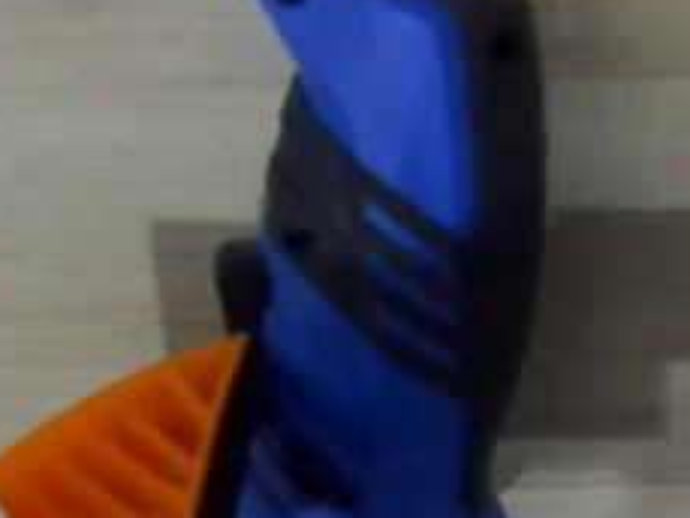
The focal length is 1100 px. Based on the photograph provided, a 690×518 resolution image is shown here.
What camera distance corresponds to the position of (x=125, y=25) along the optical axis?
0.709 ft

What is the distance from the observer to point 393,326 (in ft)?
0.613

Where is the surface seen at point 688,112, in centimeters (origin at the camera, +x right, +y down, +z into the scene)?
(6.6, -2.8, 20.8)

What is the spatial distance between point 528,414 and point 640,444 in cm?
2.7

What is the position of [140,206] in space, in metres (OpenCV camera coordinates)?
(-0.040, -0.010, 0.230)

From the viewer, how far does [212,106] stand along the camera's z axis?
0.722 feet

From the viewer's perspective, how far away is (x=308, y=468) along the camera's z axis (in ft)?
0.638

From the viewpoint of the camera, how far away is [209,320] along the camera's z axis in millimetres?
239

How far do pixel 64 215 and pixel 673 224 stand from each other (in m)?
0.122

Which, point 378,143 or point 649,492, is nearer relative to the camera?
point 378,143

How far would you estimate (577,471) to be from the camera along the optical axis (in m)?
0.244

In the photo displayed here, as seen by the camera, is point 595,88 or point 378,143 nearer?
point 378,143

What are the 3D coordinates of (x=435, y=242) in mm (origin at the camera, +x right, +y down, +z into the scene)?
(15, -3, 186)

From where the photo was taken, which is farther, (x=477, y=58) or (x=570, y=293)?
(x=570, y=293)

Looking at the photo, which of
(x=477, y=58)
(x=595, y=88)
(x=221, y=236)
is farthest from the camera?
(x=221, y=236)

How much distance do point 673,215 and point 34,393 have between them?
0.468ft

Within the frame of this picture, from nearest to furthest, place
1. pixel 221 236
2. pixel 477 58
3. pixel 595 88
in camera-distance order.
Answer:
pixel 477 58 → pixel 595 88 → pixel 221 236

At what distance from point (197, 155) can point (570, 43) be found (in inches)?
2.98

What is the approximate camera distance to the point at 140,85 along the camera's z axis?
0.220 meters

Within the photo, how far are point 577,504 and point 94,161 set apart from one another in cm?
12.8

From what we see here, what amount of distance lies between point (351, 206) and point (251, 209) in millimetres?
42

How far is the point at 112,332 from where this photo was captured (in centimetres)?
24.3

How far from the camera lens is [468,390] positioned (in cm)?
16.6
